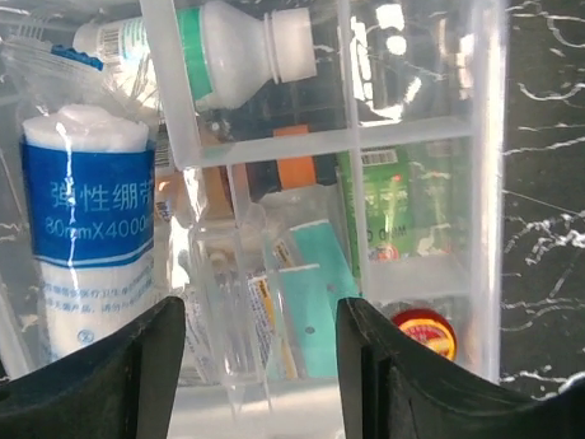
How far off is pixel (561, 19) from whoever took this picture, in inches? Around 9 inches
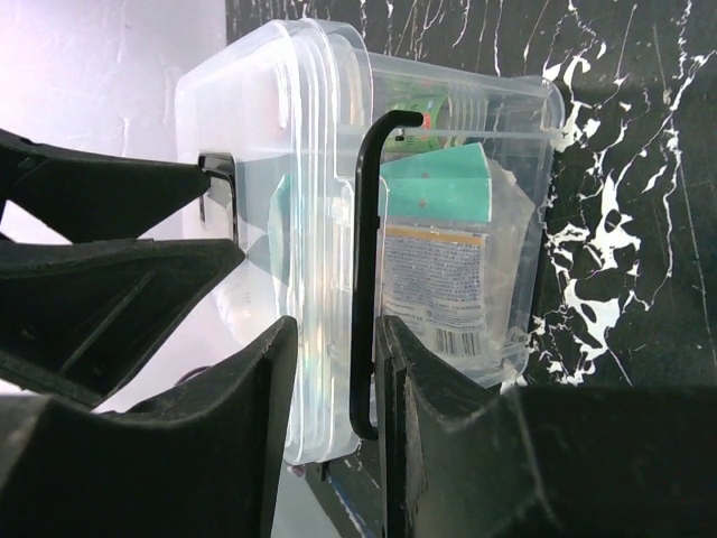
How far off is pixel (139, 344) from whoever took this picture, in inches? Around 7 inches
